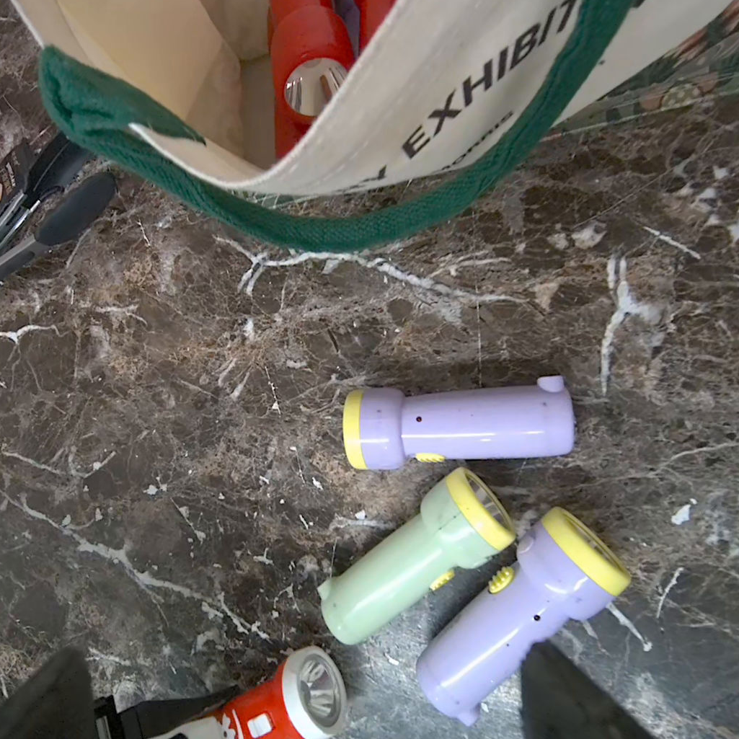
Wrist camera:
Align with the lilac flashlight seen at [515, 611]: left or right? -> Right.
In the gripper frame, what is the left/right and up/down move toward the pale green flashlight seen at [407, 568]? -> Right by 5.6 centimeters, down by 11.4 centimeters.
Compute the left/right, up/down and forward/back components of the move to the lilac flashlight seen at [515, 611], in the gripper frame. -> Right by 10.7 centimeters, down by 11.5 centimeters, forward by 11.5 centimeters.
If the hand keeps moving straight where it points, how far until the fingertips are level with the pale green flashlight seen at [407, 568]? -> 14.2 centimeters.
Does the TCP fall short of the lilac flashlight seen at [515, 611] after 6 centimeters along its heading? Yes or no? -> Yes.
